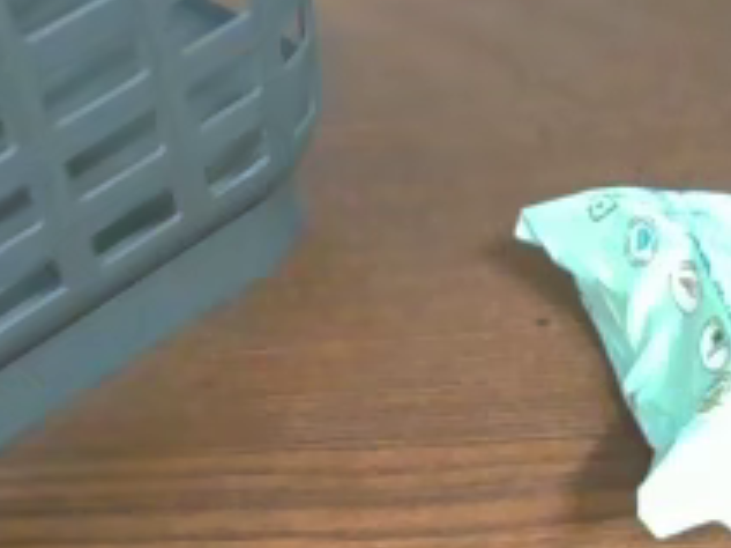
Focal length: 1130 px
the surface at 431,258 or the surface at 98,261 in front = surface at 98,261
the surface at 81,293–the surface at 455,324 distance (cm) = 11
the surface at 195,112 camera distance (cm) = 30
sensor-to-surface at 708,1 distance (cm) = 44
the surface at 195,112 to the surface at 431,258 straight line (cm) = 9
